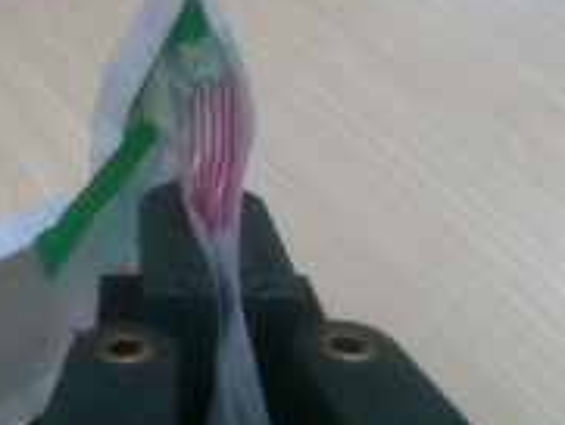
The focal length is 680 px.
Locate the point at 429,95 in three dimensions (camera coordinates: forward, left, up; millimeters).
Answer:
(473, -93, 77)

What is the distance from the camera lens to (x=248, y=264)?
0.089 meters

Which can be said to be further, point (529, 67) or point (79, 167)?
point (529, 67)

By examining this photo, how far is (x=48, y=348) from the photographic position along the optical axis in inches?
7.54

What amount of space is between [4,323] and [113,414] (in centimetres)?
12.4

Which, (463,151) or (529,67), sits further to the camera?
(529,67)

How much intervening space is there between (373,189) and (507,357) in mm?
114

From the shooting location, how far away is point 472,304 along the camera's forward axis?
0.377 metres

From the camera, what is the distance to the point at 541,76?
0.498m

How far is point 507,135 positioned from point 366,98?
0.285 ft

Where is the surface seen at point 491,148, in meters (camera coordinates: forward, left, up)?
(0.450, -0.123, 0.040)

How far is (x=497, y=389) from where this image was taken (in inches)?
13.78

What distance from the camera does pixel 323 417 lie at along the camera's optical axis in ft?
0.216

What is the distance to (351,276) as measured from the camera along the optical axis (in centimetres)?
37.7

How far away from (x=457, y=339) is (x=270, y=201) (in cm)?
12.0

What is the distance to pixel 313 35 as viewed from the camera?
1.632 ft

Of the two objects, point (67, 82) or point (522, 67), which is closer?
point (67, 82)
